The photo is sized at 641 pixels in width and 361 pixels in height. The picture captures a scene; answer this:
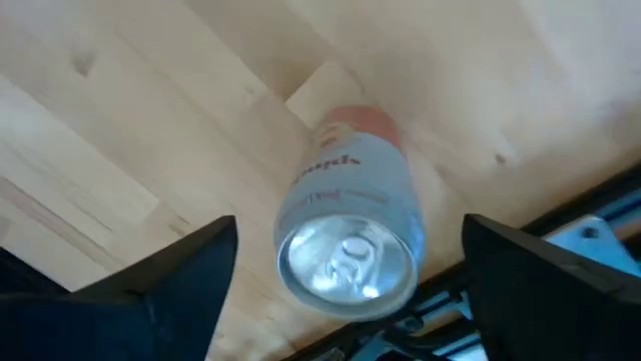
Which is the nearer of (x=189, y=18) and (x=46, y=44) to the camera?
(x=189, y=18)

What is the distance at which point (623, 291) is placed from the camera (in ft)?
0.20

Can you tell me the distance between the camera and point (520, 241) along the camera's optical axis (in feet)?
0.28

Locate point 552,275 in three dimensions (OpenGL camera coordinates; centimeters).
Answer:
(5.2, -2.1, -7.2)

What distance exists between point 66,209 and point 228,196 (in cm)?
16.3

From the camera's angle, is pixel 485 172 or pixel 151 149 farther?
pixel 151 149

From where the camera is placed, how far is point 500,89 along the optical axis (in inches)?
8.01

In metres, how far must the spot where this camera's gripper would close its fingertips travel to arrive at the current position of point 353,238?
0.01

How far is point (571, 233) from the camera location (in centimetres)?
21.5

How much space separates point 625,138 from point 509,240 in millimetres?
194

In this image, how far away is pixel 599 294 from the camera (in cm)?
6.1

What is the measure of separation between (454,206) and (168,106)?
0.23m

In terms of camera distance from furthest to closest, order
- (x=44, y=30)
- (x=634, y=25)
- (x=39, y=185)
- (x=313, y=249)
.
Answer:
(x=39, y=185), (x=44, y=30), (x=634, y=25), (x=313, y=249)

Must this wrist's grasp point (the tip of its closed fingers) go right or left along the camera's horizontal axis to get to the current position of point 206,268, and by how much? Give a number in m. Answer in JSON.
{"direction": "left", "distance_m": 0.039}

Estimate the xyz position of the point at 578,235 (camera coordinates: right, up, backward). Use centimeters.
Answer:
(17.4, -3.6, -21.5)

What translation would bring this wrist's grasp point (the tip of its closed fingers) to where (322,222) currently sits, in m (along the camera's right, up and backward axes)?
(-0.009, 0.003, -0.010)

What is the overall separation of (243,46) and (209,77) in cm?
3.3

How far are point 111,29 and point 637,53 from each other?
32.7cm

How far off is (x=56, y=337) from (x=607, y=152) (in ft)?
0.93

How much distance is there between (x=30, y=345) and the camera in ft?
0.12

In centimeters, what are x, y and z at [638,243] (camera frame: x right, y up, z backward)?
(22.5, -4.4, -22.6)

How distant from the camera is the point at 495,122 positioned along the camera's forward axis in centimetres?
21.3

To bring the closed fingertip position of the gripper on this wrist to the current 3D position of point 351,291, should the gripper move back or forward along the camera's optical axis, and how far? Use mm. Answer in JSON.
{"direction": "forward", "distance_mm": 21}

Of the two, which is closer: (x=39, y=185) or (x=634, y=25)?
(x=634, y=25)

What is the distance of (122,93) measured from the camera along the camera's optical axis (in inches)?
9.38

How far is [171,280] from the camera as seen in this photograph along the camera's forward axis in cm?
6.6

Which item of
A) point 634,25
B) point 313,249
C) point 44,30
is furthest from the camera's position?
point 44,30
